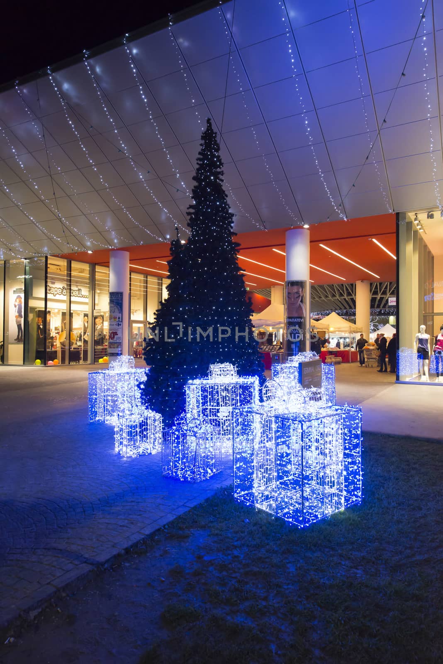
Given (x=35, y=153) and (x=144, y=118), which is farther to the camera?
(x=35, y=153)

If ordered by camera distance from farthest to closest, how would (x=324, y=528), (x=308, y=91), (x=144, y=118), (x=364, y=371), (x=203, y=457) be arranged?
(x=364, y=371) > (x=144, y=118) > (x=308, y=91) > (x=203, y=457) > (x=324, y=528)

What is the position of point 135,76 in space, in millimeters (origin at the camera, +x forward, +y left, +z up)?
(13008, 2666, 7895)

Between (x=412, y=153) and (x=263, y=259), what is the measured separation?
11207mm

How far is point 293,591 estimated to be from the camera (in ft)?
8.98

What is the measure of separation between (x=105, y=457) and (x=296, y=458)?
271cm

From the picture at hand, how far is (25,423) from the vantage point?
7.95m

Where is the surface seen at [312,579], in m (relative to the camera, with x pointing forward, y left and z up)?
(2.88, -0.62, -1.69)

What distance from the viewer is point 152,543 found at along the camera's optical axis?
3410 mm

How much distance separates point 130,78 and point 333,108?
6.33m

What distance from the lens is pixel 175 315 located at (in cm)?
669

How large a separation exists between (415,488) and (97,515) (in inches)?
130

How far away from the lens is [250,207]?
15.3 metres

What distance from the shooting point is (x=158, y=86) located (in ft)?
42.5

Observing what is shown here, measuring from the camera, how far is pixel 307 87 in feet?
38.2

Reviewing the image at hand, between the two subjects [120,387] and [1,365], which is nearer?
[120,387]

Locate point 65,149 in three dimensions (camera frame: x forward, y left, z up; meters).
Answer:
(15.94, 5.93, 6.92)

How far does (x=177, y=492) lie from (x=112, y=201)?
49.7 ft

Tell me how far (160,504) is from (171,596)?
155cm

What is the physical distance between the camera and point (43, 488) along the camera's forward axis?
4.71 metres

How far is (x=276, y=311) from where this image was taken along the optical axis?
21547 mm

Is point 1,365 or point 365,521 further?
point 1,365

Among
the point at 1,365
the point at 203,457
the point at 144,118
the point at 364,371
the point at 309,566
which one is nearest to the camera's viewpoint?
the point at 309,566
